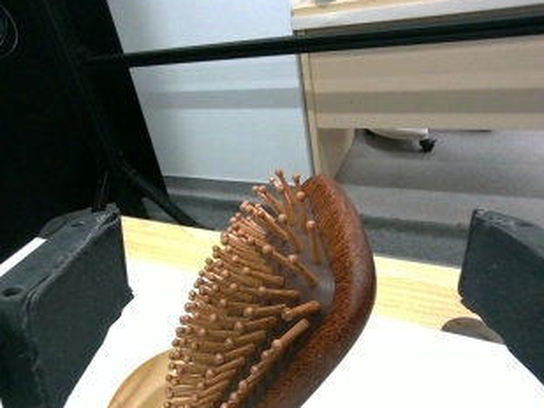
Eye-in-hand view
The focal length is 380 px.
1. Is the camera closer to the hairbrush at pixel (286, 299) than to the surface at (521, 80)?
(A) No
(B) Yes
(B) Yes
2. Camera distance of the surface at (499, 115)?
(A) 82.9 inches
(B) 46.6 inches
(B) 46.6 inches
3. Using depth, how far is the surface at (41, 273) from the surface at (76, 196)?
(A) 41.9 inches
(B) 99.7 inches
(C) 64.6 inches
(C) 64.6 inches
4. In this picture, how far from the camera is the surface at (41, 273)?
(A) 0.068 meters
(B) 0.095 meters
(A) 0.068 meters
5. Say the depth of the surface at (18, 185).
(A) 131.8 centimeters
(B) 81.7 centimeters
(A) 131.8 centimeters
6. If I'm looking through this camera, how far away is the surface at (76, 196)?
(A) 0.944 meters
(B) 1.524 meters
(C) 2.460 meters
(B) 1.524 meters
